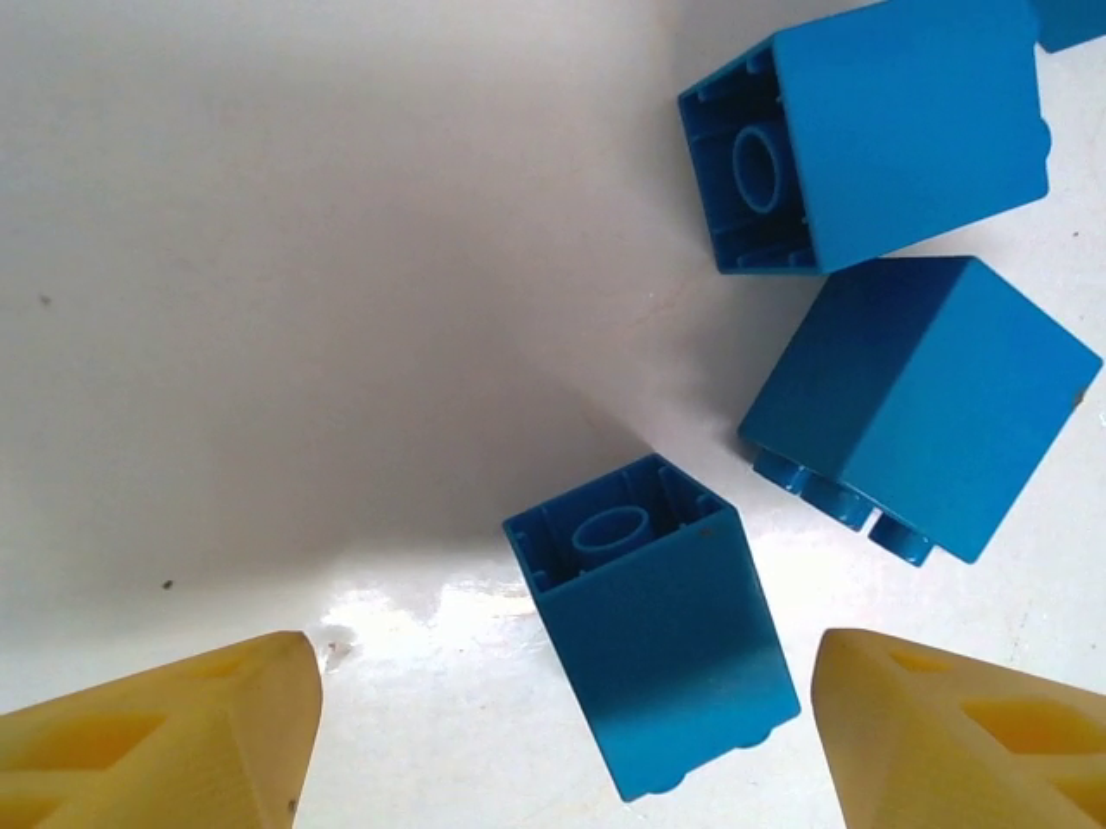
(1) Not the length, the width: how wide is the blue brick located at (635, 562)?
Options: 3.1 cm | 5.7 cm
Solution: 3.1 cm
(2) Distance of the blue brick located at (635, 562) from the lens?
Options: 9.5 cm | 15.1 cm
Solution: 9.5 cm
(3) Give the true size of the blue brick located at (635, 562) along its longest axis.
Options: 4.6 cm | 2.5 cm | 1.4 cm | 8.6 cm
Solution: 4.6 cm
